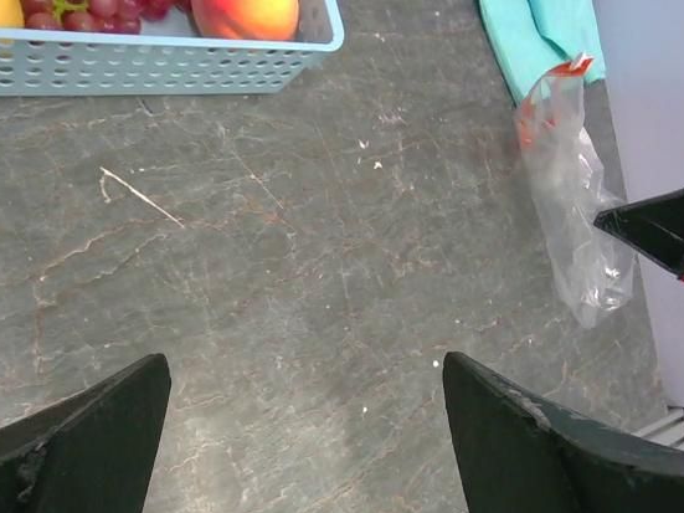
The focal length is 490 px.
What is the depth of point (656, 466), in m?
0.07
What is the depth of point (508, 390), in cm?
10.7
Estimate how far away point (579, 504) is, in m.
0.07
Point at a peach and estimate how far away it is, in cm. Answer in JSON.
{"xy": [232, 19], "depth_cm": 33.2}
